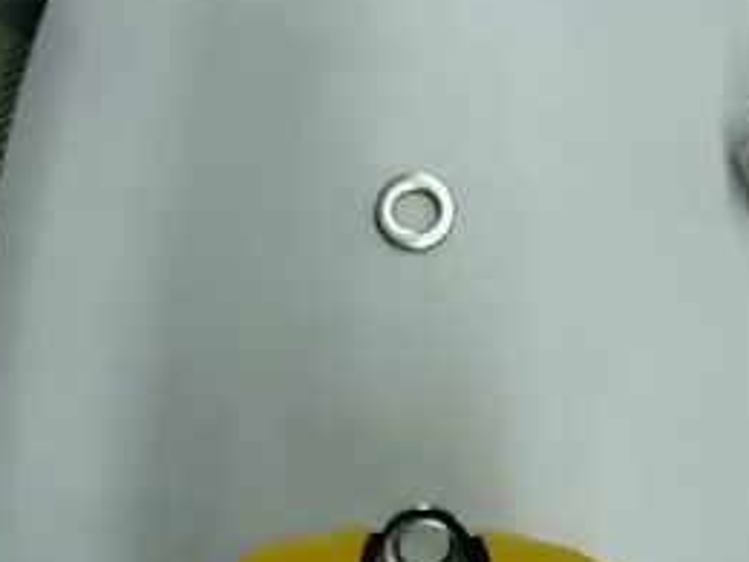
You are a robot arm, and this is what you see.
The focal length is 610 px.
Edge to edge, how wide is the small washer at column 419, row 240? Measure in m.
0.019 m
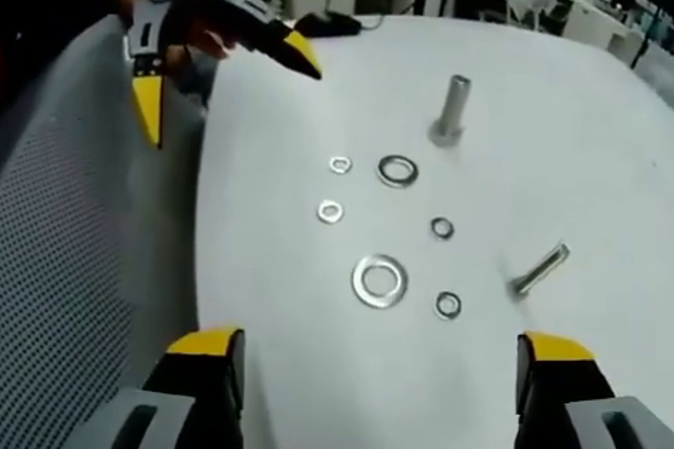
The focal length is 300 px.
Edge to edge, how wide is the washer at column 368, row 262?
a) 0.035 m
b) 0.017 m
a)
